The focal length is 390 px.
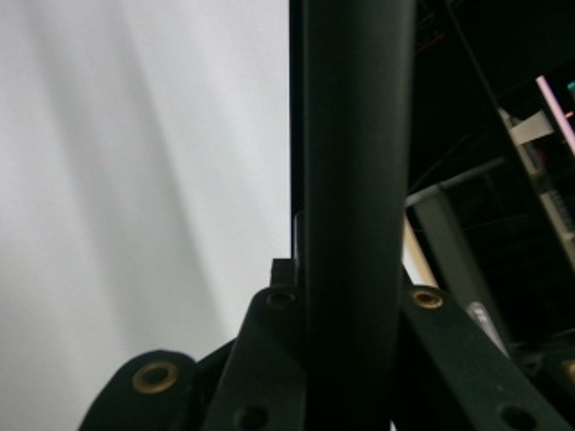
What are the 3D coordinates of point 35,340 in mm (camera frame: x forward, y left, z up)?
(142, 90, -45)

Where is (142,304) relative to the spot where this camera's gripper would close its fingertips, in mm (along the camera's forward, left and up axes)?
(66, 77, -34)

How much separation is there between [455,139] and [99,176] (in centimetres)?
182.6

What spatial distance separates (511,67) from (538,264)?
863mm

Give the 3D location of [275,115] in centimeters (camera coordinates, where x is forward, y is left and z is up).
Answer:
(33.1, 1.0, 8.4)

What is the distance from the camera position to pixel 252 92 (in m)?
0.317

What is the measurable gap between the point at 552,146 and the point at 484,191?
1.057 feet

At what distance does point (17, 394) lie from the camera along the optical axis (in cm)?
13.2

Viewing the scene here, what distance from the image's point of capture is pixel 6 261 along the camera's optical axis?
0.475ft

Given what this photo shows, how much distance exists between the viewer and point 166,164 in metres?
0.220

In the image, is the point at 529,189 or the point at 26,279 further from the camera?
the point at 529,189

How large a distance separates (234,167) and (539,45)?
5.534 feet

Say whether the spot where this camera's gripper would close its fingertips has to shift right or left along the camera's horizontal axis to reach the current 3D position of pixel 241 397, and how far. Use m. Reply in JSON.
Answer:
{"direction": "left", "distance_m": 0.018}

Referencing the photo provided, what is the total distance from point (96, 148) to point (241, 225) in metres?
0.093

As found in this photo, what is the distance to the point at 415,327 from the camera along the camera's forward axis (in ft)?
0.213

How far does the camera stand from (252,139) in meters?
0.292

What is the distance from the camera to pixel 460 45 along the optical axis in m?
1.014

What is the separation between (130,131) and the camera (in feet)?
0.688

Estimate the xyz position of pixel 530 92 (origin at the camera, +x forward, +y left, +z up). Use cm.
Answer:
(144.2, -92.4, 46.7)

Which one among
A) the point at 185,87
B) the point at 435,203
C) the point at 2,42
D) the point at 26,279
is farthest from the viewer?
the point at 435,203

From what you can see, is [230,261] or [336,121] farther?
[230,261]

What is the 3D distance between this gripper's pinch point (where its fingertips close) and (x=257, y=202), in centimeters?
16.0

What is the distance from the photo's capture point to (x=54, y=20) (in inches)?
7.94

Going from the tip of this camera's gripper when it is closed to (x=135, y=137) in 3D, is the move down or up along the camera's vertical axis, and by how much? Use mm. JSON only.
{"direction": "up", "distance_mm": 48}

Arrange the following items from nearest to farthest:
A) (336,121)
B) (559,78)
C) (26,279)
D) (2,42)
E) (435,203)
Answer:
(336,121) < (26,279) < (2,42) < (559,78) < (435,203)

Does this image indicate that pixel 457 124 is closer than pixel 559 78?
No

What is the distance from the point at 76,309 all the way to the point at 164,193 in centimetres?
7.6
